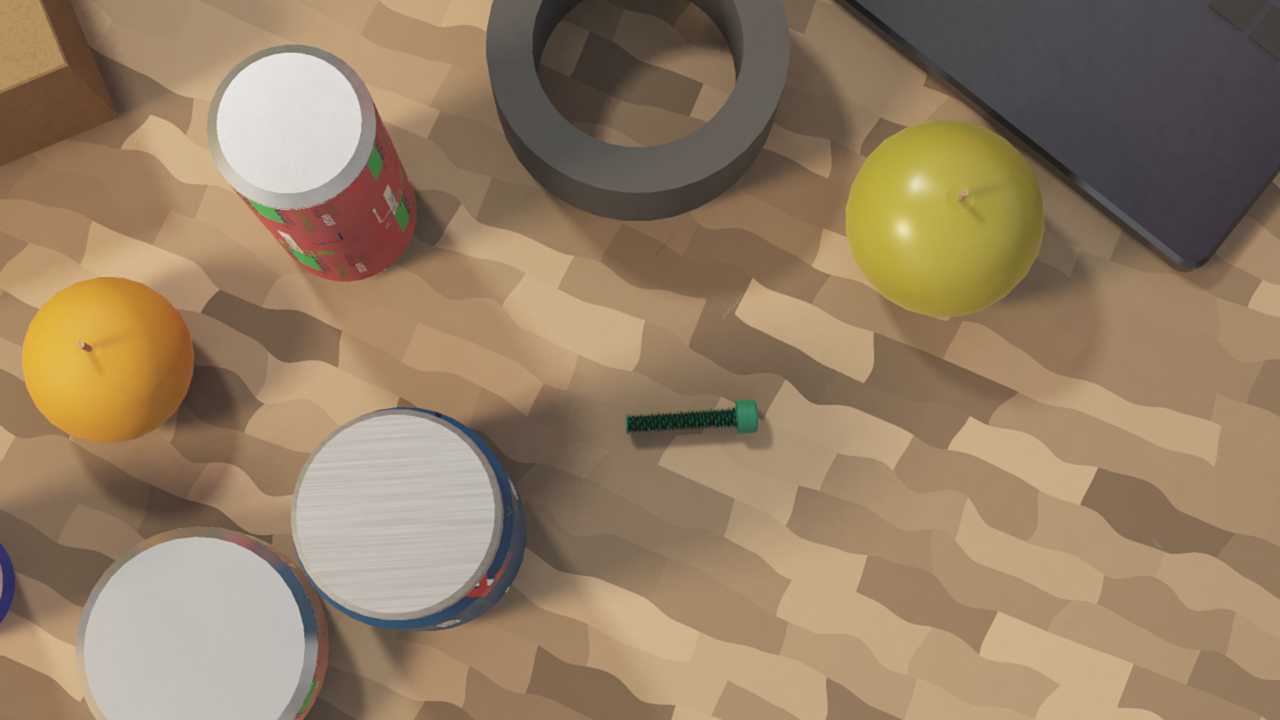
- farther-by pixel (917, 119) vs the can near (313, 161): 5.6 inches
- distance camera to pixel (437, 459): 24.5 inches
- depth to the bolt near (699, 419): 28.8 inches
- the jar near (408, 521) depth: 24.3 inches
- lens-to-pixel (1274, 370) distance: 29.3 inches
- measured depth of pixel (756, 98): 27.9 inches
